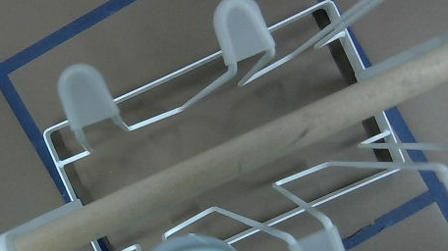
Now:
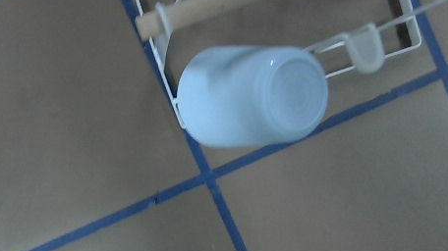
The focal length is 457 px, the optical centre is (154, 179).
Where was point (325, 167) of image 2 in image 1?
out of view
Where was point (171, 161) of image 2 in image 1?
out of view
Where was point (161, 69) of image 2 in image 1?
hidden
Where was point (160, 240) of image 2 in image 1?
out of view
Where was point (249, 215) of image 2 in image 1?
out of view
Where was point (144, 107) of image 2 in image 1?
out of view
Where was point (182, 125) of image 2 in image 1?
out of view
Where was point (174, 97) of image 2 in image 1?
out of view
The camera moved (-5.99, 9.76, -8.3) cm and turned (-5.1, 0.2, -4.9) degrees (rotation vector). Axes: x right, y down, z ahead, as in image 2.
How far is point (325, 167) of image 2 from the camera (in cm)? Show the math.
Match in image 1: out of view, so can't triangulate
Estimated depth ≈ 43.2 cm
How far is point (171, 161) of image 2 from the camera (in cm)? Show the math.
Match in image 1: out of view, so can't triangulate
Estimated depth ≈ 43.5 cm
